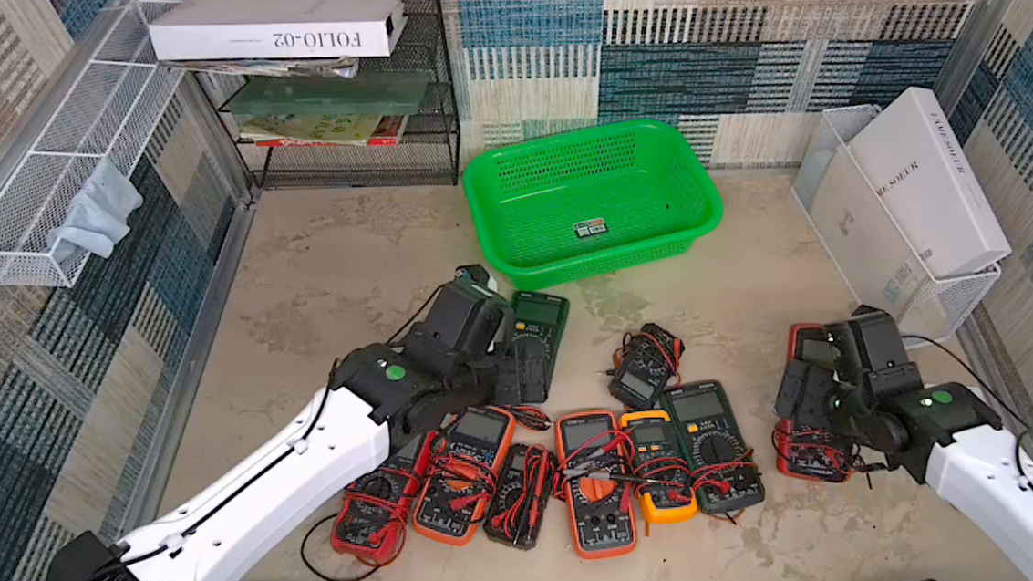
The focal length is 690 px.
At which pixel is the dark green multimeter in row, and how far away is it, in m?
(727, 475), 0.862 m
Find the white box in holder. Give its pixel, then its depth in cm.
(915, 167), 95.7 cm
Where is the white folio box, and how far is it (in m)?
(306, 20), 0.809 m
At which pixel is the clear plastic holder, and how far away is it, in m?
(900, 202), 0.982 m
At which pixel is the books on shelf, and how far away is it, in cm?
(286, 104), 95.5 cm
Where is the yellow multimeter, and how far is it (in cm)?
(666, 484), 84.3 cm
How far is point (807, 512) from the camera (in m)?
0.866
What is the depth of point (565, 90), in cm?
114.1
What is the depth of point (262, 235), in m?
1.158
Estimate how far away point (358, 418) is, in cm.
52.0
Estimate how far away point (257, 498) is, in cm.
46.0
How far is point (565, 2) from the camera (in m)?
1.017
